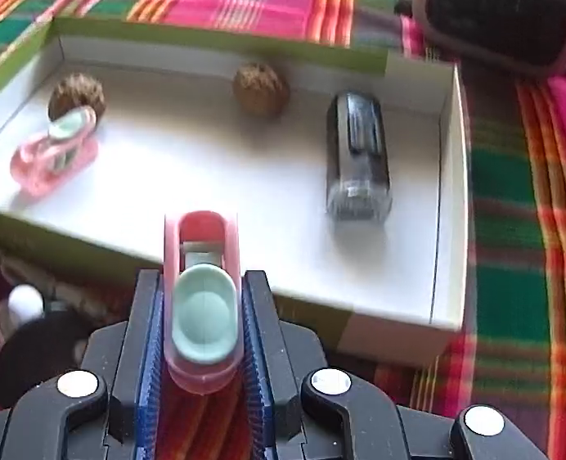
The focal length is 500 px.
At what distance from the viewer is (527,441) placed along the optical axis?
0.230ft

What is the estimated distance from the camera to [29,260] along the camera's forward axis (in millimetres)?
190

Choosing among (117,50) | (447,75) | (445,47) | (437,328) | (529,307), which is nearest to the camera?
(437,328)

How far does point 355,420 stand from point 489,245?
166 millimetres

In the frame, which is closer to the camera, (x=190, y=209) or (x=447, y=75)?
(x=190, y=209)

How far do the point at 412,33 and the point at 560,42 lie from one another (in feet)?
0.345

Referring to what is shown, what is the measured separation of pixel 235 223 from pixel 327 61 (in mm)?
161

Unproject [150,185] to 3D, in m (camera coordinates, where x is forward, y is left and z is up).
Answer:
(0.229, 0.062, 0.020)

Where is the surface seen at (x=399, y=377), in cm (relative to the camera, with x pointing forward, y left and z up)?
(18.1, -4.5, -5.6)

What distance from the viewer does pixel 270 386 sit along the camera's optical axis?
8.3 centimetres

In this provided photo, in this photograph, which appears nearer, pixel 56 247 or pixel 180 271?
pixel 180 271

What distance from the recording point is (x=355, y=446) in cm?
7.1

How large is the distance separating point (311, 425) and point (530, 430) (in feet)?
0.440

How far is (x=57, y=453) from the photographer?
63 mm

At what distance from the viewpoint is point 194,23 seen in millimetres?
318

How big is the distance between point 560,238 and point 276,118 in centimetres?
15.9

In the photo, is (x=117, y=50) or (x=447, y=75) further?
(x=117, y=50)

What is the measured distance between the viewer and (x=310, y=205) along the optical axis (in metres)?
0.225

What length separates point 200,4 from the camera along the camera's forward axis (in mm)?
332

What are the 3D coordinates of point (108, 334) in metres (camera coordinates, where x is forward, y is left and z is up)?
(0.093, 0.033, -0.021)

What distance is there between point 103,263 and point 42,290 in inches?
1.34

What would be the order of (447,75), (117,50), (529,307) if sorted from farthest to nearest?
(117,50)
(447,75)
(529,307)

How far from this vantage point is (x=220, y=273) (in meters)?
0.109
